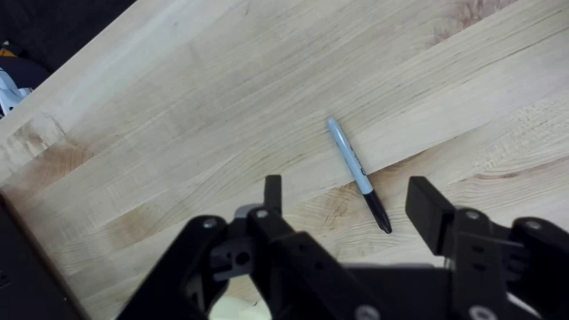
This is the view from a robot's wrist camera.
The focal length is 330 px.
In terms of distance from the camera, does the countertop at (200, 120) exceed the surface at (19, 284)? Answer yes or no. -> No.
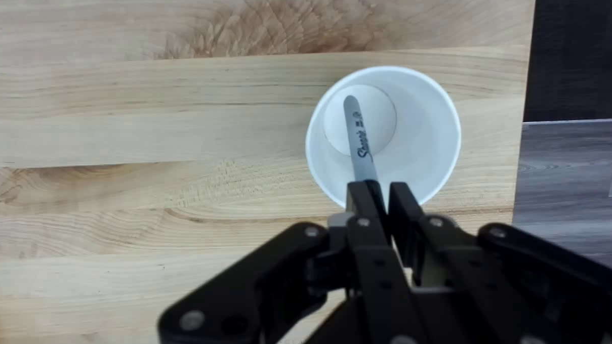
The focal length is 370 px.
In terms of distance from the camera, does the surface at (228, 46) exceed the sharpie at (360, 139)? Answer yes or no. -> Yes.
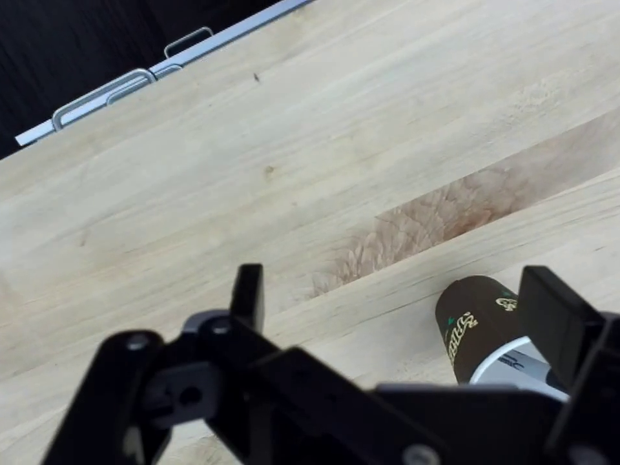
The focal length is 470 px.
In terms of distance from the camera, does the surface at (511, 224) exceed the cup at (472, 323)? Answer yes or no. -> Yes.
